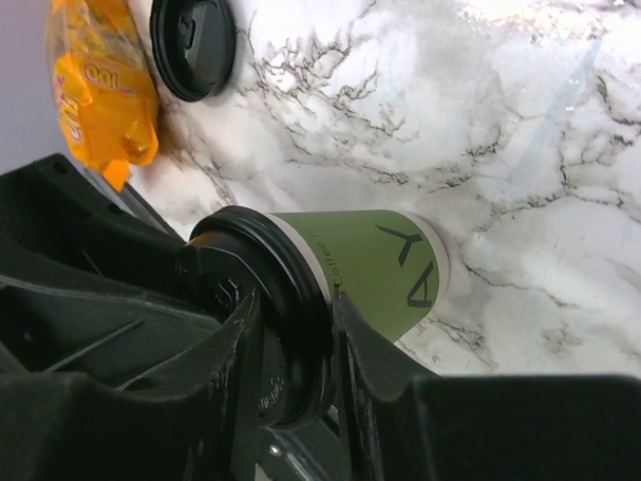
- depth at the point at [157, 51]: 13.4 inches
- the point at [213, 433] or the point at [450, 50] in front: The point at [213, 433]
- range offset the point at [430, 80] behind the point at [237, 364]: 4.7 inches
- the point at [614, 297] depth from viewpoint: 6.7 inches
